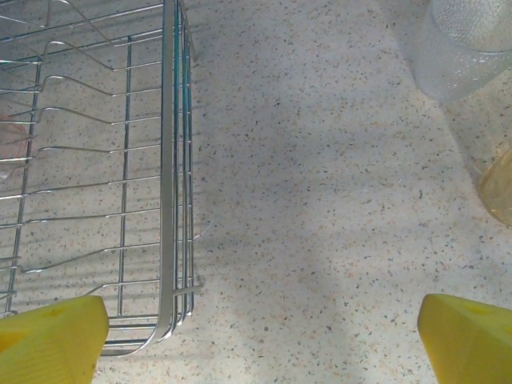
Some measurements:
**gripper to the dish rack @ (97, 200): go left or go right? Reply in plain English.**
In this image, the dish rack sits on the gripper's left.

**What's the forward offset of the dish rack from the fingertips along the tool axis in millimetres? Reply in plain English.**
The axial distance from the jaws to the dish rack is 211 millimetres.

